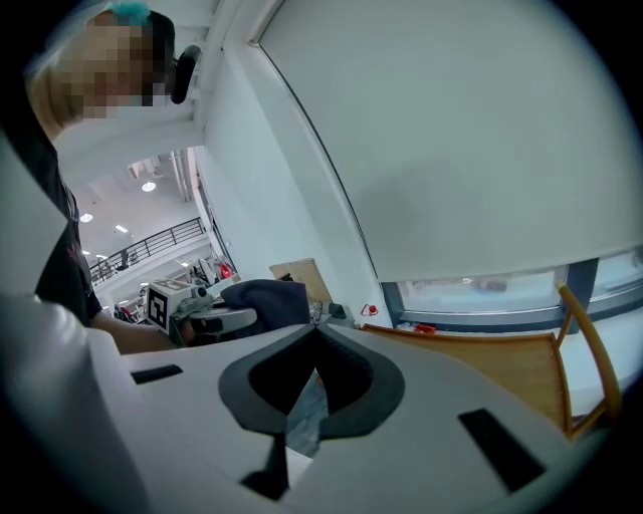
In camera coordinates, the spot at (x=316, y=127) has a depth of 62.0 centimeters.
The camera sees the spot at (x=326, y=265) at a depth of 61.5 centimeters.
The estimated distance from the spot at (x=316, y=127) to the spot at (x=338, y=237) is 55.1 centimeters.
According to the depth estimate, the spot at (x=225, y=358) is 5.0 centimeters from the camera.
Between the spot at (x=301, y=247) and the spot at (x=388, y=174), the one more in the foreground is the spot at (x=388, y=174).
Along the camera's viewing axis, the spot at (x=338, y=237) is 63.6 centimeters out.
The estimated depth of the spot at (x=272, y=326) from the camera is 20.0 centimeters.
